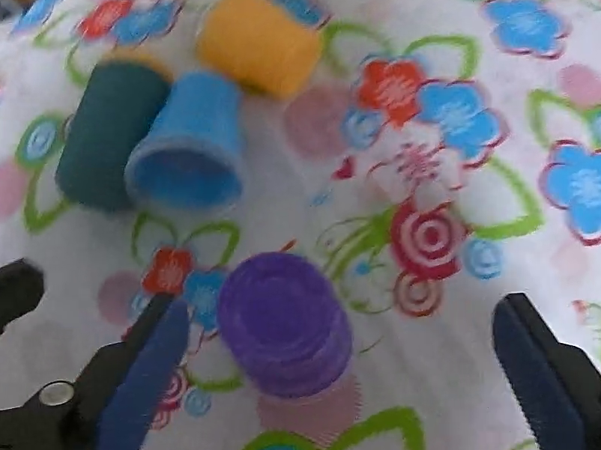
A vertical line sweeps across the photo from right to left. Which does it reach last, the purple cup at (282, 321) or the blue cup at (186, 162)?
the blue cup
Pulling the blue cup at (186, 162) to centre it in the picture: is the leading edge its left or right side?
right
If pixel rows were numbered from the bottom of the photo upward, which of the purple cup at (282, 321) or the blue cup at (186, 162) would sit on a higher-numbered row?
the blue cup
